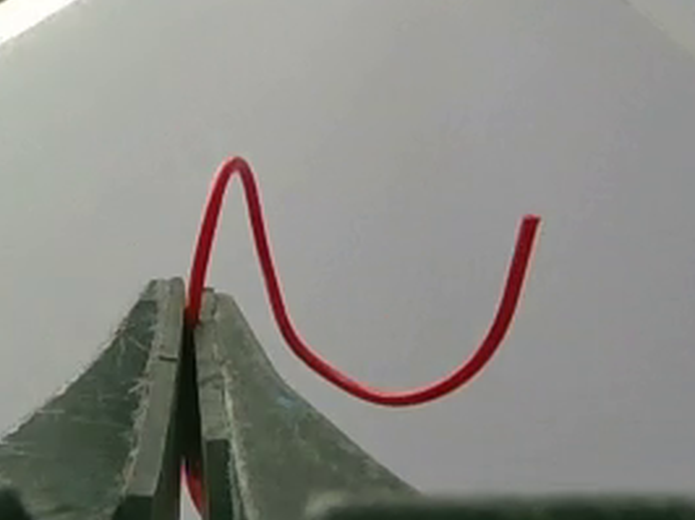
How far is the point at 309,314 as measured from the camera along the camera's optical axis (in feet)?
1.987

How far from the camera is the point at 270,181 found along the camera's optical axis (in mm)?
642

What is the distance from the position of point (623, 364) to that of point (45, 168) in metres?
0.363

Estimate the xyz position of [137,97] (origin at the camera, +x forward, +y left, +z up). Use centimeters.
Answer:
(66.0, 13.8, 10.6)

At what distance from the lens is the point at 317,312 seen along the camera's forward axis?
0.607 m

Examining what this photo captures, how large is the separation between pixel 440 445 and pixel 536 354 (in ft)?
0.263

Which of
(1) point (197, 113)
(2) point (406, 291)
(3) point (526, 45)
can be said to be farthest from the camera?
(3) point (526, 45)

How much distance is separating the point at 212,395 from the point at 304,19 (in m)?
0.626

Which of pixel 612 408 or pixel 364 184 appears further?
pixel 364 184

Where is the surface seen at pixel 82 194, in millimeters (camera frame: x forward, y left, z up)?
(624, 165, 40)

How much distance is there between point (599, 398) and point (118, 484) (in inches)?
21.56

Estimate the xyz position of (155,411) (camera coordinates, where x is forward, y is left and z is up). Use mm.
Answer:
(95, 18, -14)

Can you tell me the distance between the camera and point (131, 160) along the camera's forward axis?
638 mm

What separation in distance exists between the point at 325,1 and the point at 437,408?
29.5 cm

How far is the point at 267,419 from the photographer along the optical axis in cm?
9.4

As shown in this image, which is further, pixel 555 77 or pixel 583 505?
pixel 555 77

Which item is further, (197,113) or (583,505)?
(197,113)

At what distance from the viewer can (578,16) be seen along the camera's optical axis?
2.360ft

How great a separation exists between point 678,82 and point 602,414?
0.790ft

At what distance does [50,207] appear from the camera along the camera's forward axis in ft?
2.027

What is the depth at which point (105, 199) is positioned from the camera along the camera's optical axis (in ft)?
2.050

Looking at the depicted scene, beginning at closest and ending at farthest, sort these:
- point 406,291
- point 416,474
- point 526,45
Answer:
point 416,474, point 406,291, point 526,45

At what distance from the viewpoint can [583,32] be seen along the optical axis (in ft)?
2.342
